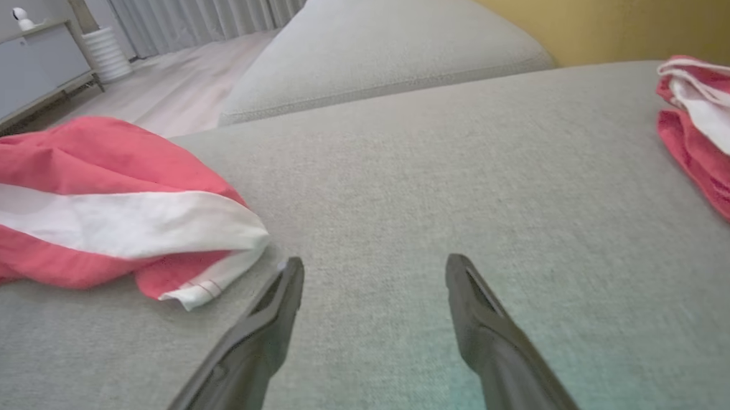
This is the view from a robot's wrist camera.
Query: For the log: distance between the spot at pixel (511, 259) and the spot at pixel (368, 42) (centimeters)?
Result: Approximately 55.6 cm.
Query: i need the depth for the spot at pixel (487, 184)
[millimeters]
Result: Approximately 207 mm.
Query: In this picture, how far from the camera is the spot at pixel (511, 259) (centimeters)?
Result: Approximately 16.0 cm.
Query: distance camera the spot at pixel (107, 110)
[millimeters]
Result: Approximately 2165 mm.
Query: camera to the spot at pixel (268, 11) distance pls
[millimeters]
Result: Approximately 3345 mm.
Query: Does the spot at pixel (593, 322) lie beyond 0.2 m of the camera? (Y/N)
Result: N.
